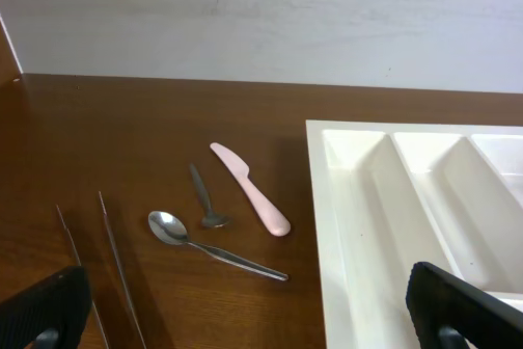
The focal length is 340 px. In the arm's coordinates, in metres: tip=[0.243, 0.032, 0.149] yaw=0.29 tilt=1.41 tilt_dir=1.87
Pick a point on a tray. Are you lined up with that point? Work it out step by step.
Tray: at (453, 196)
Where the gripper would land, going straight down: below the picture
Offset right in the picture ≈ 0.217 m
Offset up in the picture ≈ 0.218 m
Picture right, in the arm's axes = (cos(yaw), sin(yaw)) = (cos(0.29), sin(0.29)) = (0.958, 0.286)
Picture up, in the arm's axes = (-sin(yaw), cos(yaw)) = (-0.286, 0.958)
Move = offset right × picture right + offset up × picture up = 0.217 × (0.958, 0.286) + 0.218 × (-0.286, 0.958) = (0.146, 0.271) m
Target = tip + move = (0.243, 0.032) + (0.146, 0.271) = (0.389, 0.303) m
Length of the move = √(0.146² + 0.271²) = 0.308 m
Lined up (within 0.02 m)? 0.308 ≥ 0.02, so no
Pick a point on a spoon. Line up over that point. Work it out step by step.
Spoon: at (168, 229)
Where the gripper would land, going straight down: below the picture
Offset right in the picture ≈ -0.081 m
Offset up in the picture ≈ 0.171 m
Picture right, in the arm's axes = (cos(yaw), sin(yaw)) = (cos(0.29), sin(0.29)) = (0.958, 0.286)
Picture up, in the arm's axes = (-sin(yaw), cos(yaw)) = (-0.286, 0.958)
Move = offset right × picture right + offset up × picture up = -0.081 × (0.958, 0.286) + 0.171 × (-0.286, 0.958) = (-0.127, 0.141) m
Target = tip + move = (0.243, 0.032) + (-0.127, 0.141) = (0.116, 0.173) m
Length of the move = √((-0.127)² + 0.141²) = 0.190 m
Already lined up (within 0.02 m)? 0.190 ≥ 0.02, so no
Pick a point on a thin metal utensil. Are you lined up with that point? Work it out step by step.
Thin metal utensil: at (74, 246)
Where the gripper would land, going straight down: below the picture
Offset right in the picture ≈ -0.166 m
Offset up in the picture ≈ 0.150 m
Picture right, in the arm's axes = (cos(yaw), sin(yaw)) = (cos(0.29), sin(0.29)) = (0.958, 0.286)
Picture up, in the arm's axes = (-sin(yaw), cos(yaw)) = (-0.286, 0.958)
Move = offset right × picture right + offset up × picture up = -0.166 × (0.958, 0.286) + 0.150 × (-0.286, 0.958) = (-0.202, 0.096) m
Target = tip + move = (0.243, 0.032) + (-0.202, 0.096) = (0.041, 0.128) m
Length of the move = √((-0.202)² + 0.096²) = 0.224 m
Lined up (within 0.02 m)? 0.224 ≥ 0.02, so no
